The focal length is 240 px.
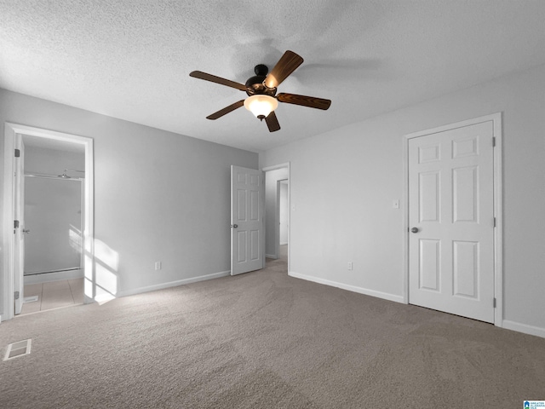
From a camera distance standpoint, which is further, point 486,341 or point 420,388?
point 486,341

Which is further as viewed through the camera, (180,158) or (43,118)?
(180,158)

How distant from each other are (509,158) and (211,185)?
13.5 ft

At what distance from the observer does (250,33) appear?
72.9 inches

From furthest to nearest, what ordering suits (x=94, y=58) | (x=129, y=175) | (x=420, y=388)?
1. (x=129, y=175)
2. (x=94, y=58)
3. (x=420, y=388)

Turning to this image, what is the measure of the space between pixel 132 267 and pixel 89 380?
2037mm

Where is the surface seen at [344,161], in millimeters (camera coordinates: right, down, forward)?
(1140, -681, 3844)

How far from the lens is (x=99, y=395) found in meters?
1.56

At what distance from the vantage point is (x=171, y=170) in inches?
159

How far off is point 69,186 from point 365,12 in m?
5.68

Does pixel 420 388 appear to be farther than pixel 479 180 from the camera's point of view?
No

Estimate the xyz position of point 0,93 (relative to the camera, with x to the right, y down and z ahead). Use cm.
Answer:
(-300, -123, 268)

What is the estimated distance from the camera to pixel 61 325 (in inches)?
101

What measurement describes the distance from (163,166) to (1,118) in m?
1.80

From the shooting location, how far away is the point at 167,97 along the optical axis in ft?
9.42

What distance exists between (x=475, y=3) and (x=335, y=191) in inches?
103

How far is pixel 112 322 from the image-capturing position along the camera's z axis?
8.61ft

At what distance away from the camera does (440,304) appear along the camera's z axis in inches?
114

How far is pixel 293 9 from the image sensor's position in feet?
5.42

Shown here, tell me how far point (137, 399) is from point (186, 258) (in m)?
2.71

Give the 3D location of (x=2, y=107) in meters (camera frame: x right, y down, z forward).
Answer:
(-2.99, -1.07, 2.69)

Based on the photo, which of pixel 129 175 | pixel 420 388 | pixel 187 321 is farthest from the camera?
pixel 129 175

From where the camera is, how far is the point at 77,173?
15.9 feet
